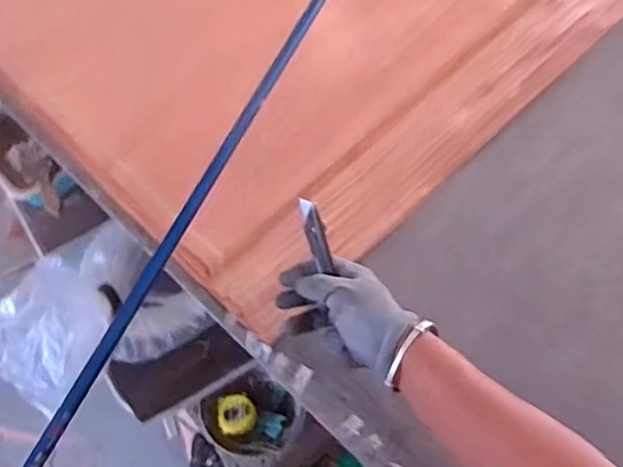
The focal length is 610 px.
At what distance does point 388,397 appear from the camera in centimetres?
60.1

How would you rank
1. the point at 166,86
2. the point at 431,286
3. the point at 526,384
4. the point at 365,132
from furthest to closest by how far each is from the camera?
the point at 166,86, the point at 365,132, the point at 431,286, the point at 526,384

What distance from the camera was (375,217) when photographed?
27.92 inches

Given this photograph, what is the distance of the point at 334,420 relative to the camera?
599 millimetres

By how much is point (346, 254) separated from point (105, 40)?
46.9 cm

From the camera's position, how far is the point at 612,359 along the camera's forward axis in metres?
0.62

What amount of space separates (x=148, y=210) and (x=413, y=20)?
1.441 ft

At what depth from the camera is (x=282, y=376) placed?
0.63 meters

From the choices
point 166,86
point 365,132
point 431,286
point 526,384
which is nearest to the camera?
point 526,384

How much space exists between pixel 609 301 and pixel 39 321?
25.70 inches

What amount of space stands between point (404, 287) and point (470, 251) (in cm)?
8.6

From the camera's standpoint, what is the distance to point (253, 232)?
0.69 meters

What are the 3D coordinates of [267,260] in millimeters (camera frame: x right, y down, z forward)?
(-50, 31, 670)

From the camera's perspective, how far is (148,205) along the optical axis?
70.7 centimetres

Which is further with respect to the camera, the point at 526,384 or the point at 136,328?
the point at 136,328

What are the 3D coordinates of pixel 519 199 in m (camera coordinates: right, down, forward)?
(0.238, -0.038, 0.712)

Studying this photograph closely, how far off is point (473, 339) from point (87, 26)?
67.0 cm

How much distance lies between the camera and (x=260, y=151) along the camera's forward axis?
0.73 meters

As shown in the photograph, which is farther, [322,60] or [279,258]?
[322,60]

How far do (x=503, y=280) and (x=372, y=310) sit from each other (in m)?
0.24

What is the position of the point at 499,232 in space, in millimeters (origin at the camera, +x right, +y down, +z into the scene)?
(212, 0, 695)

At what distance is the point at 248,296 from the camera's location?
2.144 feet

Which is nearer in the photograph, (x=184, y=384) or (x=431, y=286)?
(x=431, y=286)
